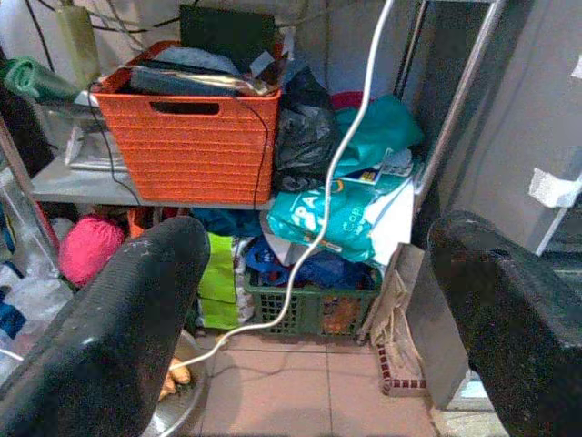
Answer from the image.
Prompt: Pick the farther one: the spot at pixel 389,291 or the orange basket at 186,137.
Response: spot at pixel 389,291

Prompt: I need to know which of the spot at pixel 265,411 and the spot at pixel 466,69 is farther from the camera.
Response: spot at pixel 265,411

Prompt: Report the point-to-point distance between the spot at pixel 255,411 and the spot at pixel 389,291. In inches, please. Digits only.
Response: 16.6

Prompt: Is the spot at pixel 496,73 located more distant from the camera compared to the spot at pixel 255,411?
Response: No.

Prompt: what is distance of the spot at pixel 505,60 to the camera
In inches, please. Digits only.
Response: 21.9

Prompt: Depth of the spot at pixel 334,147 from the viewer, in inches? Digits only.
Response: 25.8

